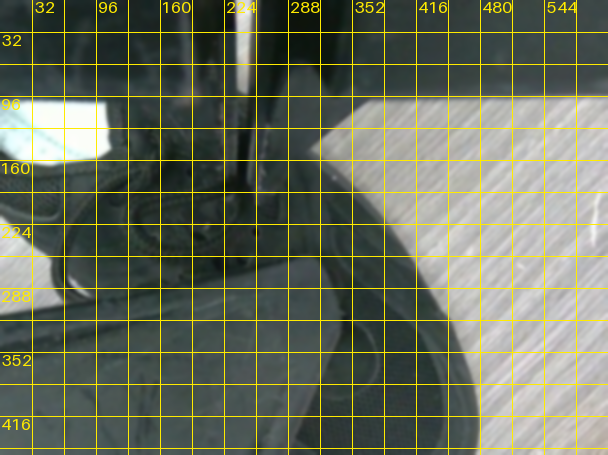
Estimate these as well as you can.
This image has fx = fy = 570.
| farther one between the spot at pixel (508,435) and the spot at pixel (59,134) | The spot at pixel (508,435). |
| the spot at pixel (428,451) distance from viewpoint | 20.4 cm. |
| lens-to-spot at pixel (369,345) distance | 19.1 cm. |
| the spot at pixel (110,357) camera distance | 6.8 cm. |
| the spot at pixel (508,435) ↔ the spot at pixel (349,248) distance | 14.1 cm. |
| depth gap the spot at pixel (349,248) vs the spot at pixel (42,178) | 4.8 cm. |
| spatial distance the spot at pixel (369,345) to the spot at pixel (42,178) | 11.5 cm. |
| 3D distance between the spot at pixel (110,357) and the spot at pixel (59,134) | 16.2 cm. |
